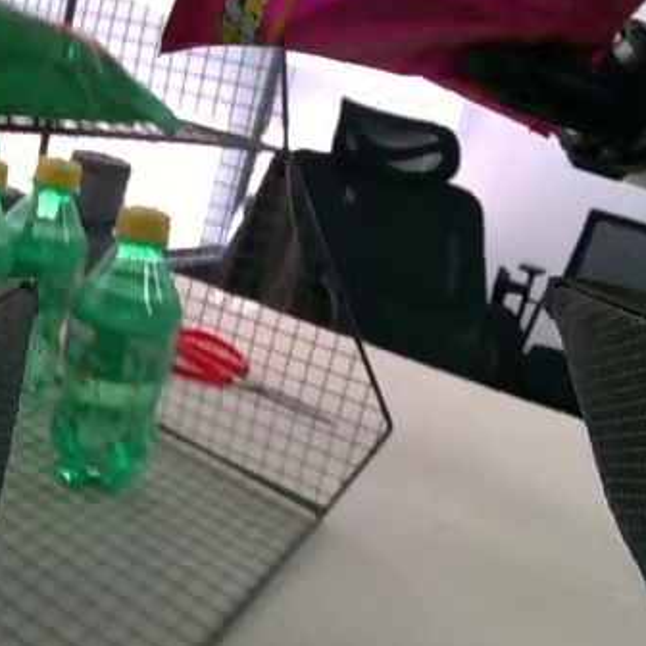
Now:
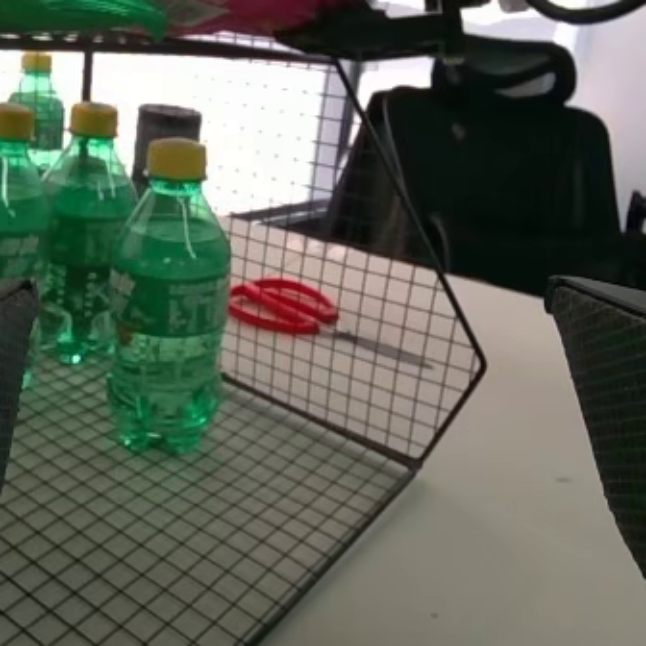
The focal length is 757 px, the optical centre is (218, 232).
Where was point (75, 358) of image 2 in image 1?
hidden
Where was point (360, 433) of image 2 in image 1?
[274, 480]
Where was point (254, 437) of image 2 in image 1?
[181, 479]
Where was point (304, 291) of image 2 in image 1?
[219, 343]
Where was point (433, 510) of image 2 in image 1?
[336, 553]
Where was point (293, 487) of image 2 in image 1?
[217, 526]
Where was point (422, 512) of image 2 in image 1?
[327, 554]
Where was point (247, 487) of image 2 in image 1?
[176, 525]
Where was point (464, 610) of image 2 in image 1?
[363, 639]
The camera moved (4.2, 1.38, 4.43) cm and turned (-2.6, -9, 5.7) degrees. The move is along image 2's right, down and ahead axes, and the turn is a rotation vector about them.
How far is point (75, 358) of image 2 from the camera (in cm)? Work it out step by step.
In image 1: hidden, so can't triangulate
Depth by eye ≈ 45.4 cm
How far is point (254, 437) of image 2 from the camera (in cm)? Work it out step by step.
In image 1: (181, 479)
Lens distortion: small
Corrected for the turn = (181, 479) rotated by (2.6, 9, -5.7) degrees = (323, 440)
Parallax in x = 323 - 254 = 69 px
Pixels from centre = 323 - 218 = 105 px
Depth = (focal length · move right - pixels from centre · move ahead) / parallax = (757 · 4.2 - 105 · 4.43) / 69 = (3179.4 - 465.15) / 69 = 2714.25 / 69 = 39.3 cm
